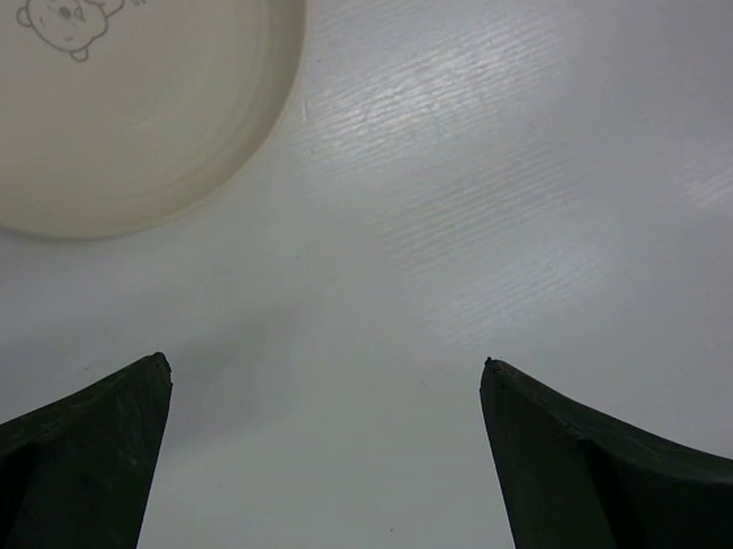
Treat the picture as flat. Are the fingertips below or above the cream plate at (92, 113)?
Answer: Below.
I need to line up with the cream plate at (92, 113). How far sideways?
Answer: Left 10.9 centimeters.
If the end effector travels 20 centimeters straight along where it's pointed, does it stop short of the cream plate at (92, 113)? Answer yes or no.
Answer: No.
